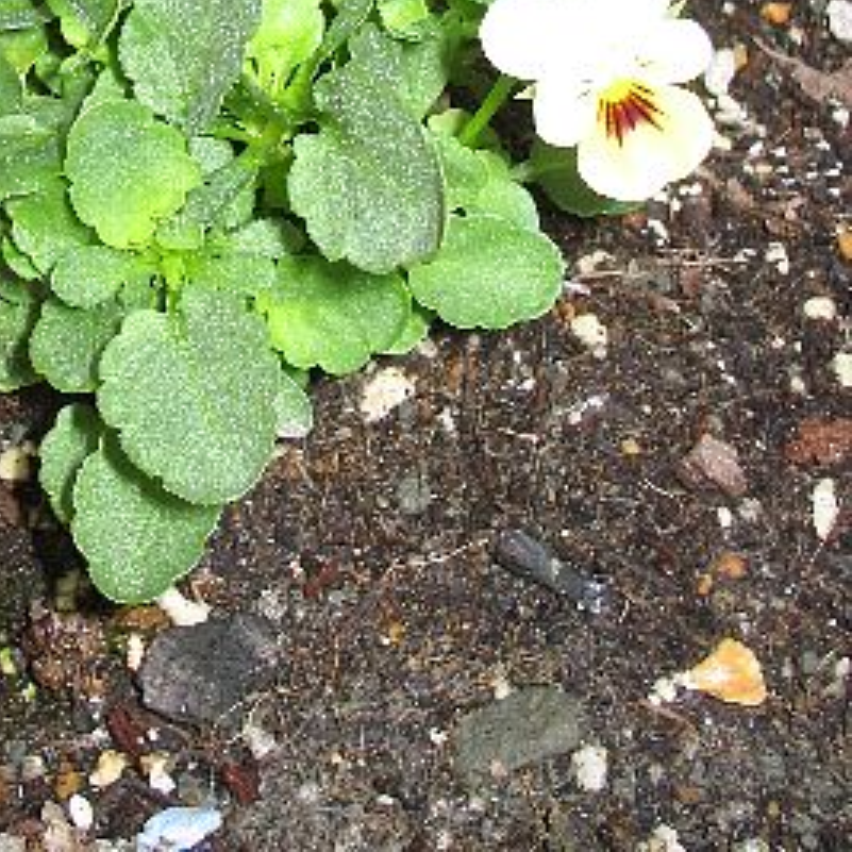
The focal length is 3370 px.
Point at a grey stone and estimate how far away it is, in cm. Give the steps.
Position in the image: (205, 668)
Endpoints: (142, 694), (276, 639)
Span in the image = √((276 - 142)² + (694 - 639)²) = 145 px
True span ≈ 2.4 cm
Depth = focal length × true span / span in the image = 3370 × 2.4 / 145 = 55.8 cm
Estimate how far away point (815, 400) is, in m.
0.572
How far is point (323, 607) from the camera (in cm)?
55.8
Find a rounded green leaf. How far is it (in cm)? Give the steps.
Position in the image: (196, 397)
Endpoints: (183, 295), (218, 502)
Span in the image = √((218 - 183)² + (502 - 295)²) = 210 px
True span ≈ 3.1 cm
Depth = focal length × true span / span in the image = 3370 × 3.1 / 210 = 49.7 cm
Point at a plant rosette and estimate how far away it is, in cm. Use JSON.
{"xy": [205, 87], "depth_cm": 49.1}
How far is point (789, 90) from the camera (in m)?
0.608
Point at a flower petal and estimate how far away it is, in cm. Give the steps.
Position in the image: (649, 148)
Endpoints: (588, 183), (706, 113)
Span in the image = √((706 - 588)² + (183 - 113)²) = 137 px
True span ≈ 2.0 cm
Depth = focal length × true span / span in the image = 3370 × 2.0 / 137 = 49.2 cm
